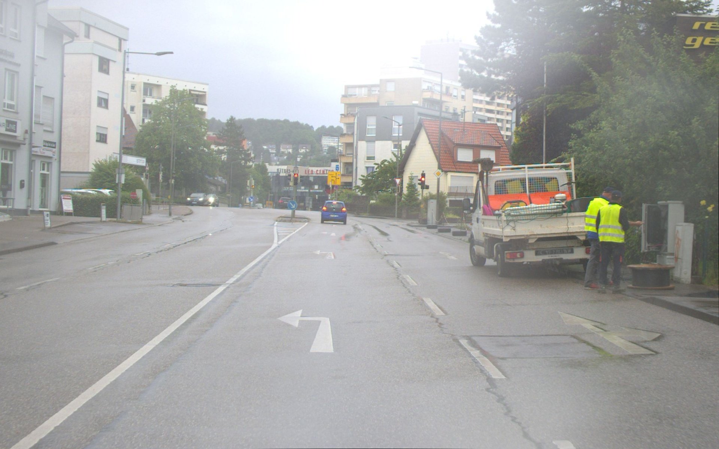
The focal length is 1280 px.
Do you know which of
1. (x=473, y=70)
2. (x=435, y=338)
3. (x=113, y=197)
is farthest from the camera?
(x=113, y=197)

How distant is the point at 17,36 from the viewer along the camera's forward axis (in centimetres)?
5250

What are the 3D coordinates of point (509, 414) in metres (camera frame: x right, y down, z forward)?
(1.13, 1.42, 9.44)

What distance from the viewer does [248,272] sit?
26.1 m

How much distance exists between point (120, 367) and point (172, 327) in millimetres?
3448

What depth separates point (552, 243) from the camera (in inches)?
971

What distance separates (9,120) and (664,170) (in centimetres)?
3369

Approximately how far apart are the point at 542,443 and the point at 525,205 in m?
18.2

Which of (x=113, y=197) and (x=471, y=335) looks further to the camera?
(x=113, y=197)

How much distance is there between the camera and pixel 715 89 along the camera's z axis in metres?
26.6

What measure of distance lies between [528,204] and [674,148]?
3453 mm

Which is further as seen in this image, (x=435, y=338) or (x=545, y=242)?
(x=545, y=242)

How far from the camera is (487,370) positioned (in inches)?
465

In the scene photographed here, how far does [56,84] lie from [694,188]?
136 ft

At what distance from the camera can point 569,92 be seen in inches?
1758

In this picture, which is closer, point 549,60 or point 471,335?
point 471,335

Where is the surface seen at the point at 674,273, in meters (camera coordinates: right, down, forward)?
(5.32, 0.90, 21.52)

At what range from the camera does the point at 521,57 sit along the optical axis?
161 feet

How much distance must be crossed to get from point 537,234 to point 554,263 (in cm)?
84

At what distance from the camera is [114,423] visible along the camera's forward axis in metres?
8.73

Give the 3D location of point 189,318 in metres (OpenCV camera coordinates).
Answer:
(-2.12, 1.25, 16.22)

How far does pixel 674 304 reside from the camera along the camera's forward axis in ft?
60.6

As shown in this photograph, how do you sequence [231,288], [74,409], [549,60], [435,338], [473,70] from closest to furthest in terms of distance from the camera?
[74,409] < [435,338] < [231,288] < [549,60] < [473,70]
